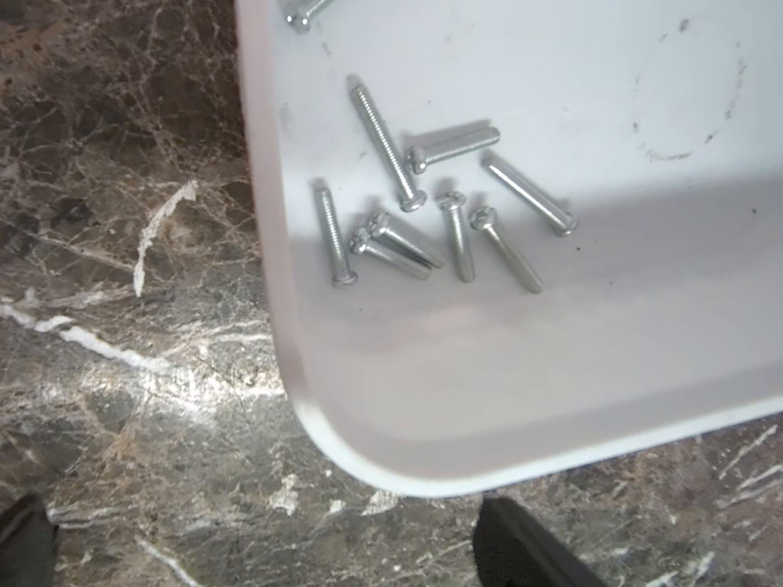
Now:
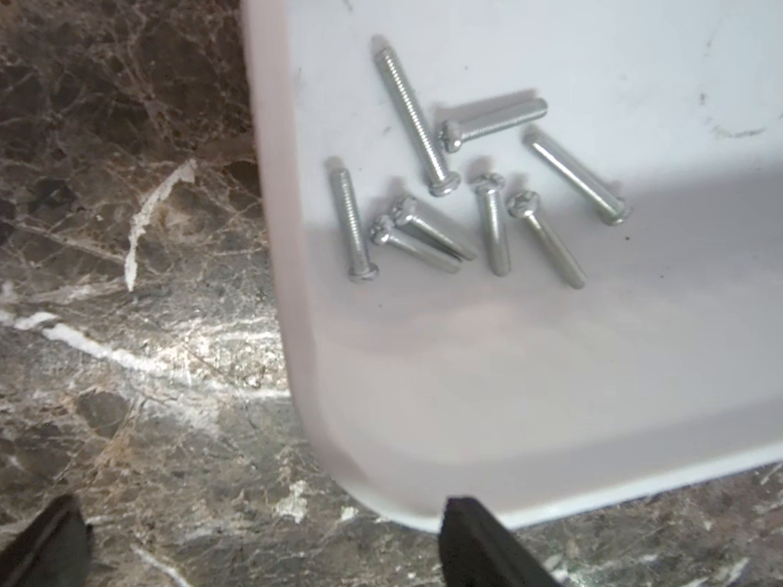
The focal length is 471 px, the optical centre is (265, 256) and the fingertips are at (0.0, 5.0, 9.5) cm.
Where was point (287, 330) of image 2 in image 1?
[277, 329]
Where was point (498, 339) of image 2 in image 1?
[465, 337]
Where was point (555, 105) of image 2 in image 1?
[507, 133]
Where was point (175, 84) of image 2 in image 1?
[179, 116]
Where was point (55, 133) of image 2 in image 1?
[76, 158]
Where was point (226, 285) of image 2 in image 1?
[223, 291]
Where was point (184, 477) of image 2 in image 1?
[185, 470]
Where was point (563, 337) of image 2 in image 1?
[523, 336]
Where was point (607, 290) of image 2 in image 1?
[561, 292]
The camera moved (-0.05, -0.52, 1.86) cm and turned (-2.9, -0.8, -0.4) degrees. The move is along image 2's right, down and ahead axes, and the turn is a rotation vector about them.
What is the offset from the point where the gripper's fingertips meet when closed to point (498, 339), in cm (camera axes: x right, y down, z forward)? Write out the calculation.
Same point in image 1: (465, 337)
Lens distortion: small
Corrected for the turn = (465, 337) rotated by (2.9, 0.8, 0.4) degrees = (471, 314)
Disparity in x = 471 - 498 = -27 px
Pixels from centre = 471 - 265 = 206 px
Depth = (focal length × move right - pixels from centre × move ahead) / disparity = (471 × (-0.05) - 206 × 1.86) / (-27) = (-23.55 - 383.16) / (-27) = -406.71 / (-27) = 15.1 cm
Right of the camera ≈ 7.5 cm
Down from the camera ≈ 2.5 cm
Offset = (right, down, depth) - fingertips = (7.5, 2.5, 15.1) - (0.0, 5.0, 9.5) = (7.5, -2.5, 5.6) cm
Is that point where the fingertips would close? no
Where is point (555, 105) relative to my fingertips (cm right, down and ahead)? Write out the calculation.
Same point in image 1: (507, 133)
Lens distortion: small
Corrected for the turn = (507, 133) rotated by (2.9, 0.8, 0.4) degrees = (520, 108)
Disparity in x = 520 - 555 = -35 px
Pixels from centre = 520 - 265 = 255 px
Depth = (focal length × move right - pixels from centre × move ahead) / disparity = (471 × (-0.05) - 255 × 1.86) / (-35) = (-23.55 - 474.3) / (-35) = -497.85 / (-35) = 14.2 cm
Right of the camera ≈ 8.8 cm
Down from the camera ≈ -4.3 cm
Offset = (right, down, depth) - fingertips = (8.8, -4.3, 14.2) - (0.0, 5.0, 9.5) = (8.8, -9.3, 4.7) cm
Is that point where the fingertips would close? no
